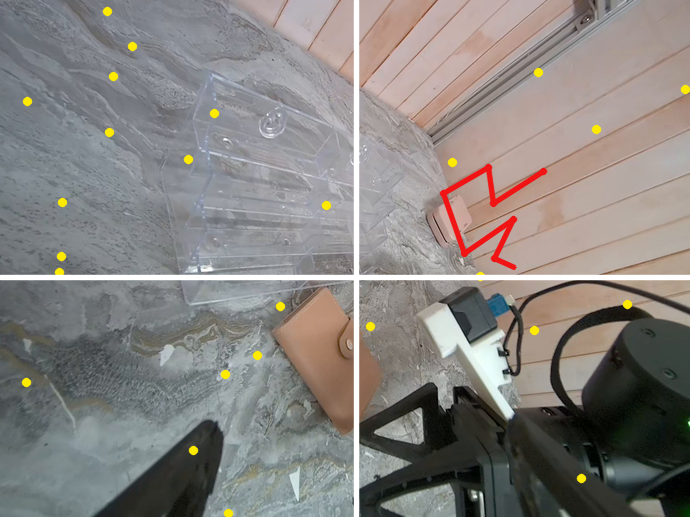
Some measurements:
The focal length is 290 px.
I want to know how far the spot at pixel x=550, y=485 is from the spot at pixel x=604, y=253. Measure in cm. Around 67.0 cm
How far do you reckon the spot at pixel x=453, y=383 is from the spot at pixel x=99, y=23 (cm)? Around 52.1 cm
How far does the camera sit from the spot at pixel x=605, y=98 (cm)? Around 54.2 cm
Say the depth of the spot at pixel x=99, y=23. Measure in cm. Around 24.2 cm
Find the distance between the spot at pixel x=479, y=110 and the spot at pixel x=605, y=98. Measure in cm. Around 23.8 cm
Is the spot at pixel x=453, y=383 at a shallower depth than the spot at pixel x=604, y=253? Yep
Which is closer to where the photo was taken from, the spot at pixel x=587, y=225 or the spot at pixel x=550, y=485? The spot at pixel x=550, y=485
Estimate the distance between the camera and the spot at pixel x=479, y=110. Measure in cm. Around 68.9 cm
